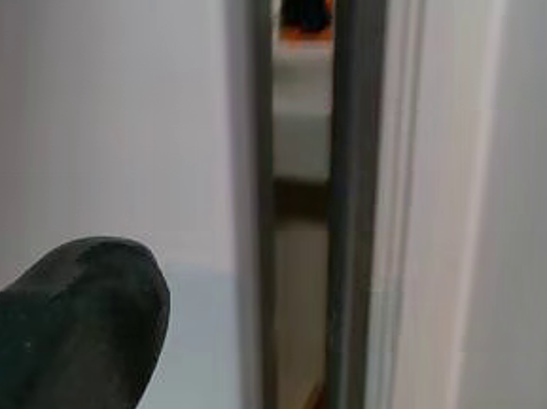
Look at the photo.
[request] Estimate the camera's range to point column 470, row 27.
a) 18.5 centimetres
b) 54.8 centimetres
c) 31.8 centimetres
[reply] a) 18.5 centimetres
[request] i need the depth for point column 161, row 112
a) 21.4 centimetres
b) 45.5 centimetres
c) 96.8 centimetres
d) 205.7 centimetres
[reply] a) 21.4 centimetres
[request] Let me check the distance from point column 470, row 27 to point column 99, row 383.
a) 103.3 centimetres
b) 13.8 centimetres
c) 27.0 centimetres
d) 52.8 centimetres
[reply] b) 13.8 centimetres
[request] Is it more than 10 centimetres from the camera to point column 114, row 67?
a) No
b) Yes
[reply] b) Yes
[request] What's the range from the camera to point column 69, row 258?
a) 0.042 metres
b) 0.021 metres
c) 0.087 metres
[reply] c) 0.087 metres
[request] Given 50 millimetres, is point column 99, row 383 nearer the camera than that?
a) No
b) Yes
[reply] a) No
